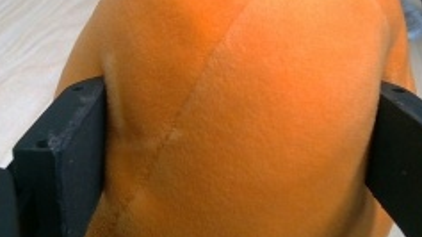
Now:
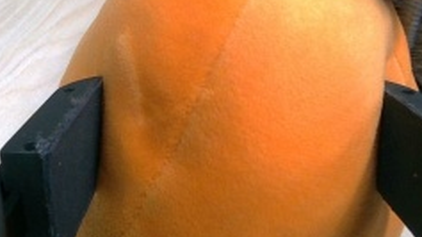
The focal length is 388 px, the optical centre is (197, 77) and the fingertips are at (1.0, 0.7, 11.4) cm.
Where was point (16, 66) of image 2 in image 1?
[32, 46]
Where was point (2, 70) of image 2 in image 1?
[19, 49]
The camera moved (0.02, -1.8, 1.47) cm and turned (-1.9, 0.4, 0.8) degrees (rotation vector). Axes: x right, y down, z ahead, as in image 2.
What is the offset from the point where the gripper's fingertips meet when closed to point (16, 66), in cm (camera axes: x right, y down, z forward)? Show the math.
In image 1: (32, 46)
Lens distortion: small
Without the rotation = (32, 46) rotated by (1.9, -0.4, -0.8) degrees = (28, 35)
Parallax in y = 35 - 66 = -31 px
Pixels from centre = 35 - 77 = -42 px
Depth = (focal length × move down - pixels from centre × move ahead) / parallax = (388 × (-1.8) - (-42) × 1.47) / (-31) = (-698.4 - (-61.74)) / (-31) = -636.66 / (-31) = 20.5 cm
Right of the camera = (x - centre x) × depth / focal length = (16 - 197) × 20.5 / 388 = -9.6 cm
Down from the camera = (y - centre y) × depth / focal length = (66 - 77) × 20.5 / 388 = -0.6 cm
Offset = (right, down, depth) - fingertips = (-9.6, -0.6, 20.5) - (1.0, 0.7, 11.4) = (-10.6, -1.3, 9.1) cm
Would closing now pinch that exact spot? no
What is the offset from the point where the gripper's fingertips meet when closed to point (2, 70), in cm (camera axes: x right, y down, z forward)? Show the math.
In image 1: (19, 49)
Lens distortion: small
Without the rotation = (19, 49) rotated by (1.9, -0.4, -0.8) degrees = (15, 38)
Parallax in y = 38 - 70 = -32 px
Pixels from centre = 38 - 77 = -39 px
Depth = (focal length × move down - pixels from centre × move ahead) / parallax = (388 × (-1.8) - (-39) × 1.47) / (-32) = (-698.4 - (-57.33)) / (-32) = -641.07 / (-32) = 20.0 cm
Right of the camera = (x - centre x) × depth / focal length = (2 - 197) × 20.0 / 388 = -10.1 cm
Down from the camera = (y - centre y) × depth / focal length = (70 - 77) × 20.0 / 388 = -0.4 cm
Offset = (right, down, depth) - fingertips = (-10.1, -0.4, 20.0) - (1.0, 0.7, 11.4) = (-11.1, -1.1, 8.6) cm
Would closing now pinch that exact spot? no
